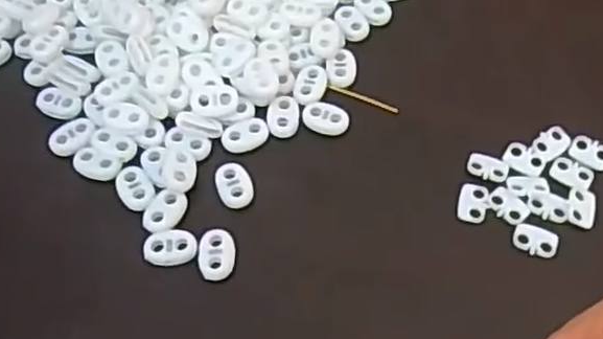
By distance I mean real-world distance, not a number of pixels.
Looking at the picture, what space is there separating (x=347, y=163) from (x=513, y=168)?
0.252 ft

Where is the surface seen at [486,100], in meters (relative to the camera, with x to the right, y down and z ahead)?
(0.090, -0.033, 0.349)

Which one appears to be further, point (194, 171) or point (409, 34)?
point (409, 34)

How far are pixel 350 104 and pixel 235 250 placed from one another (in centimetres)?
9.4

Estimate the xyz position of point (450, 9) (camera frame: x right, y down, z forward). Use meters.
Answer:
(0.080, -0.085, 0.382)

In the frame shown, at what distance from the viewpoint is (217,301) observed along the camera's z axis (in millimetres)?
302

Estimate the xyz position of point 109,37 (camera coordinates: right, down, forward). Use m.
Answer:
(-0.096, -0.066, 0.360)

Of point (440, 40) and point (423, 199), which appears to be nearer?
point (423, 199)

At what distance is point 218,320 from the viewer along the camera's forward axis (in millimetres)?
298

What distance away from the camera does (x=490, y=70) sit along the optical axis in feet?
1.18

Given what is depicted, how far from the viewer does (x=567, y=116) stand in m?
0.34

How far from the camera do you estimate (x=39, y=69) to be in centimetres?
36.0

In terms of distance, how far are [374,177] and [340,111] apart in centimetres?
3.7

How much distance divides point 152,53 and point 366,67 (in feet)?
0.35

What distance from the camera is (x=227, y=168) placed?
330 millimetres

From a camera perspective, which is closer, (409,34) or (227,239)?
(227,239)

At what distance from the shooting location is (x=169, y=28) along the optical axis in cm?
35.7

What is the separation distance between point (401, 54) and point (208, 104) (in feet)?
0.34

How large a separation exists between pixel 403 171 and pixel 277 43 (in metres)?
0.09

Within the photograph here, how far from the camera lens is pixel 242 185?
32.6cm

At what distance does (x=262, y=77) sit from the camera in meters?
0.34
